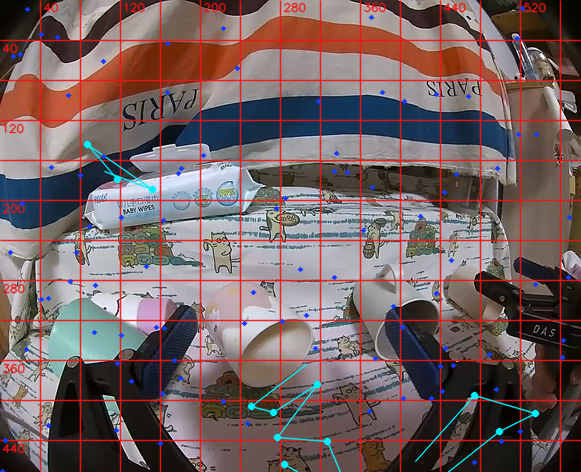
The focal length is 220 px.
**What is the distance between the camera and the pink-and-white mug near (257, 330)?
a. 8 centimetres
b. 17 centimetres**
b. 17 centimetres

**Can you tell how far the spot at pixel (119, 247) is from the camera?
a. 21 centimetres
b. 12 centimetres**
a. 21 centimetres

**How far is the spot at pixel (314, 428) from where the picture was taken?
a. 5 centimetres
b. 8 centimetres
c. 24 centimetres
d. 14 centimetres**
d. 14 centimetres

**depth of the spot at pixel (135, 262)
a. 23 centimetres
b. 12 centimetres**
a. 23 centimetres

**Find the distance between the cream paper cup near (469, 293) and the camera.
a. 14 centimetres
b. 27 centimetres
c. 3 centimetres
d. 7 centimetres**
b. 27 centimetres

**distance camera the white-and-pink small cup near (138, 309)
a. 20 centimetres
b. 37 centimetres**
a. 20 centimetres

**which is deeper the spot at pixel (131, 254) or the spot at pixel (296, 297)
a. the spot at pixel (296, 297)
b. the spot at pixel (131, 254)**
a. the spot at pixel (296, 297)

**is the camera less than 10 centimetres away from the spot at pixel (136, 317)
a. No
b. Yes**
a. No

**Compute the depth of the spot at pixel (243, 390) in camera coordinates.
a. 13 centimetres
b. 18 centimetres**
b. 18 centimetres

